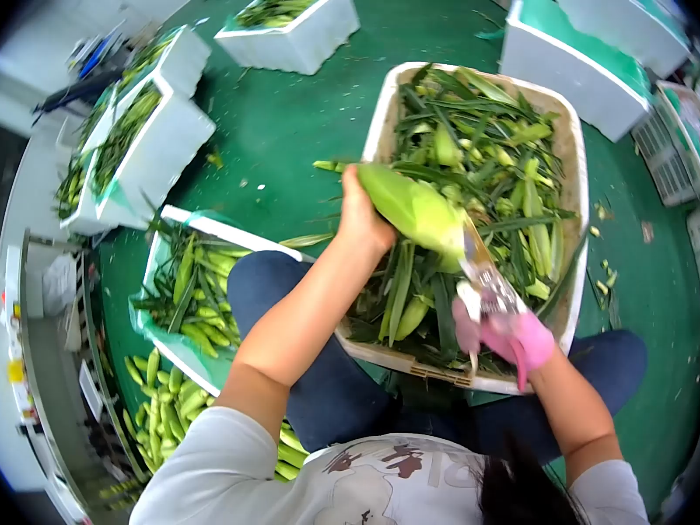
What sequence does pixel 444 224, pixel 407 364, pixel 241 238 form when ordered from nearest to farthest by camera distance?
pixel 444 224 → pixel 407 364 → pixel 241 238

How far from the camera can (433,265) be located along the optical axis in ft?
1.58

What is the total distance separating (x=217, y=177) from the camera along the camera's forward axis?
109.9 cm

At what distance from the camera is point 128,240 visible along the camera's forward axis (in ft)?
4.19

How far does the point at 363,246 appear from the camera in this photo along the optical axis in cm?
31.8

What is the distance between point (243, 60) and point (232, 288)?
1.48m

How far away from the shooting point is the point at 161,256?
2.614 feet

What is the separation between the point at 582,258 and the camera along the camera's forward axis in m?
0.37

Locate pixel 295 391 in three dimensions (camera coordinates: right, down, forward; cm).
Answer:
(-8.5, 19.9, 37.5)

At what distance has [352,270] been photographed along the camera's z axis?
31.9 cm

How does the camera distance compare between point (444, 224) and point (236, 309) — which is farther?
point (236, 309)

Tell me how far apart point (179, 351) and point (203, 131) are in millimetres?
877

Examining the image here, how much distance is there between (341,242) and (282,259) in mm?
131

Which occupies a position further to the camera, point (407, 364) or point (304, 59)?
point (304, 59)

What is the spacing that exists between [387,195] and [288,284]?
18.2cm

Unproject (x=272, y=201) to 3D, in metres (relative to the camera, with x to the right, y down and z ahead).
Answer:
(-0.301, -0.238, 1.002)

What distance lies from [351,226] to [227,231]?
47.7 centimetres

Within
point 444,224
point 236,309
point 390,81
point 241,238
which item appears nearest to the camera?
point 444,224

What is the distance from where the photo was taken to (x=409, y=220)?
0.27m

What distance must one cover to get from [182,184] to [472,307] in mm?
1416

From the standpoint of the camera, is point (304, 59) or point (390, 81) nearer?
point (390, 81)

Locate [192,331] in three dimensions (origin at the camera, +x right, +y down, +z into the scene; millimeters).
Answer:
(-554, 243, 804)

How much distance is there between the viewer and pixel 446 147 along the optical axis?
1.664ft
